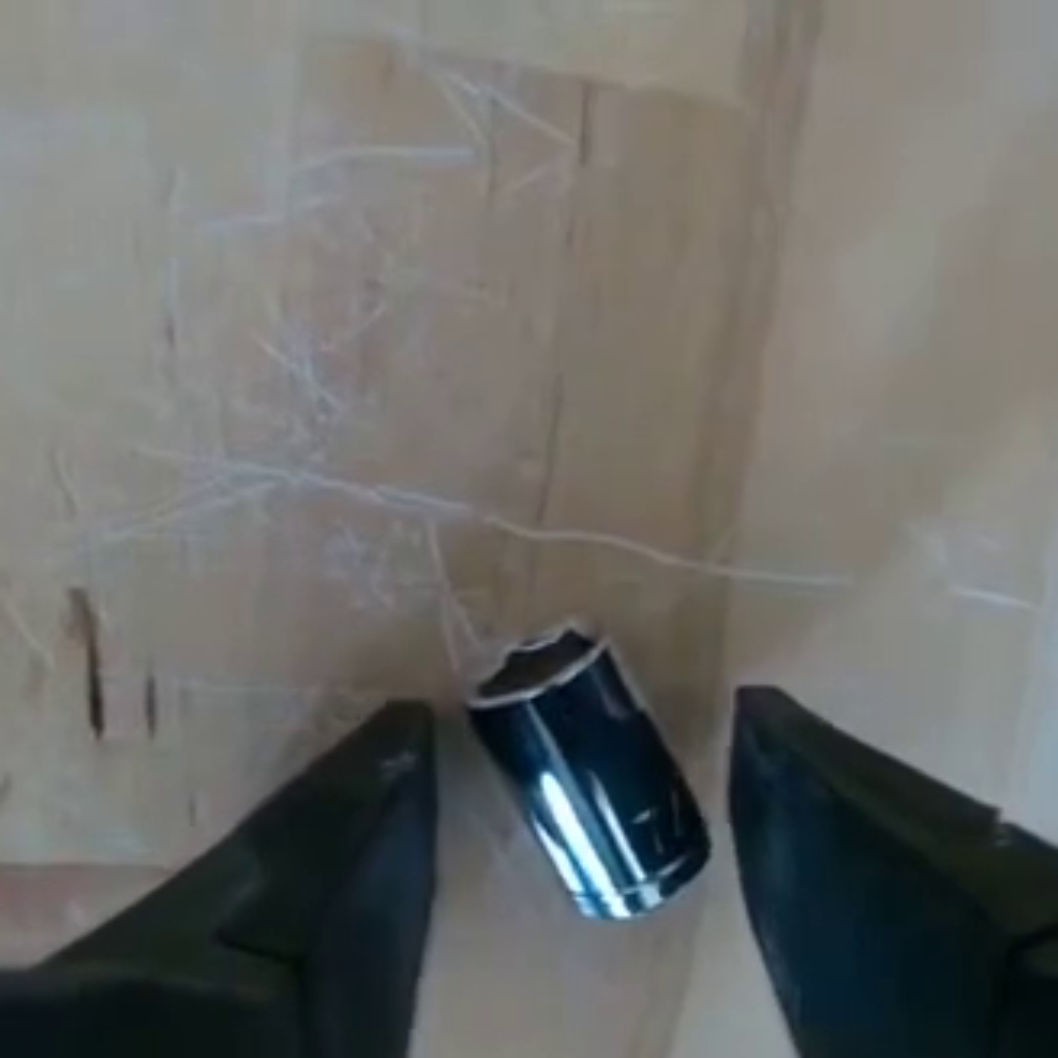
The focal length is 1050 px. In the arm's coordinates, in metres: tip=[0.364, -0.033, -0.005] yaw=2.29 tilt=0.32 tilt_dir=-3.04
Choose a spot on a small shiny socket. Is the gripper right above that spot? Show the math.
Small shiny socket: pixel (590, 776)
Spot straight below the gripper: (569, 757)
Gap right in the image ≈ -0.001 m
Gap up in the image ≈ 0.001 m
Image right, in the arm's axes = (cos(yaw), sin(yaw)) = (cos(2.29), sin(2.29)) = (-0.659, 0.752)
Image up, in the arm's axes = (-sin(yaw), cos(yaw)) = (-0.752, -0.659)
Move = gap right · image right + gap up · image up = -0.001 · (-0.659, 0.752) + 0.001 · (-0.752, -0.659) = (0.000, -0.001) m
Goal = tip + move = (0.364, -0.033) + (0.000, -0.001) = (0.364, -0.034) m
Distance to move = √(0.000² + (-0.001)²) = 0.001 m
Lined up (within 0.02 m)? 0.001 < 0.02, so yes
